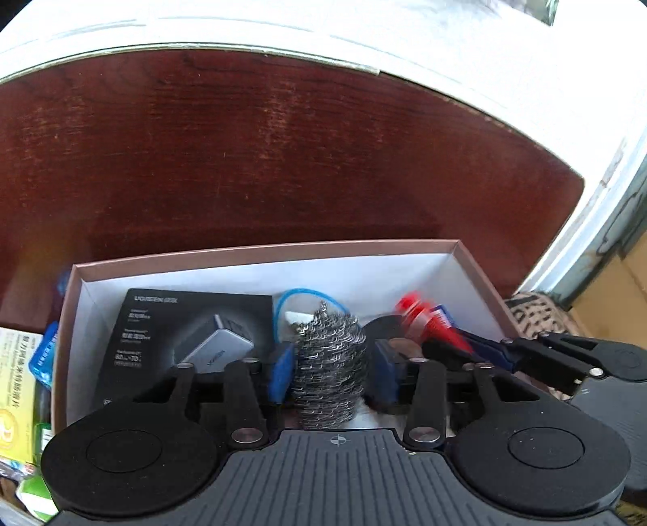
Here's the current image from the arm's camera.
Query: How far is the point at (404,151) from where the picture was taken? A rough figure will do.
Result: Around 18 cm.
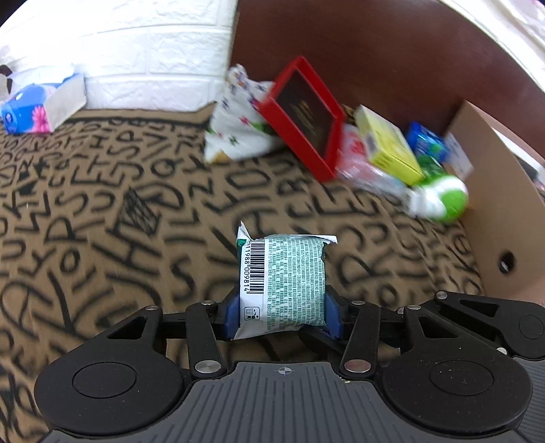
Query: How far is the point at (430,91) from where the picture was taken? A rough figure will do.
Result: Around 28 cm.
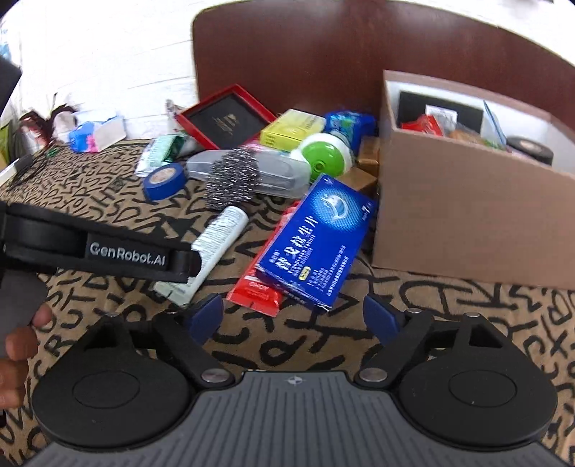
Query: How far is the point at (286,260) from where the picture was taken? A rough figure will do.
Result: Around 18 cm.
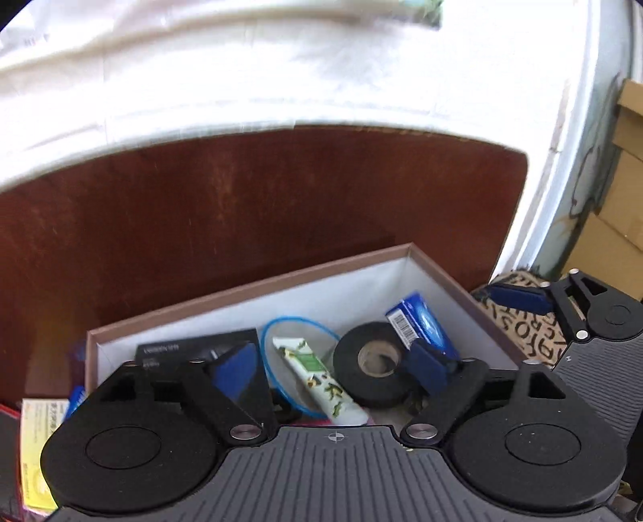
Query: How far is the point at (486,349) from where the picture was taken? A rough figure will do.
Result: Around 23 cm.
